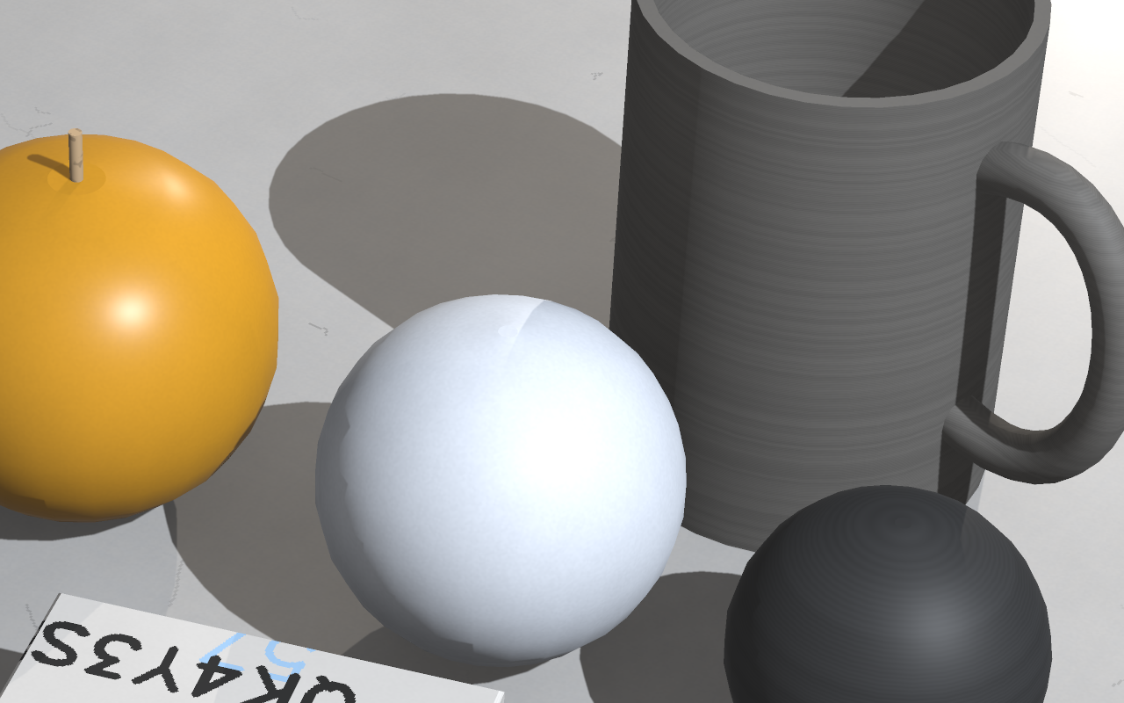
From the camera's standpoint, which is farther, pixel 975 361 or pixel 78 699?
pixel 975 361

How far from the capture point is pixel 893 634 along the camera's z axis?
2.177 ft

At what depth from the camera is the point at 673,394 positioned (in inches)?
29.29

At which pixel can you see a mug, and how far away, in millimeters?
[846,248], 710 millimeters

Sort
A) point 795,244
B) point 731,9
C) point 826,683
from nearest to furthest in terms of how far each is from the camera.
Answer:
point 826,683 < point 795,244 < point 731,9

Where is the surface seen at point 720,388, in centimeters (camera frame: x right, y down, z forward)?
(2.9, 0.7, 73.5)

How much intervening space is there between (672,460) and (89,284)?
108 millimetres

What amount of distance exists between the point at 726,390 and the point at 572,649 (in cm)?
6.0

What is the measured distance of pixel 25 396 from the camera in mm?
710

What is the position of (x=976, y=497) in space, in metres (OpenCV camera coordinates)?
(0.080, 0.028, 0.771)

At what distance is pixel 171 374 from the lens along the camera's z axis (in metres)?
0.71

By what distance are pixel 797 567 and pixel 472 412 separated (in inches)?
2.44

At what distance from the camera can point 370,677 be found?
68.0 cm

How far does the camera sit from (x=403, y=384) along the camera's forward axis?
69.2 centimetres

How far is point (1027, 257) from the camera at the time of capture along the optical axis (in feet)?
2.74

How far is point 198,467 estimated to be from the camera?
731 mm

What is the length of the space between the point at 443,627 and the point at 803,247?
0.09 metres
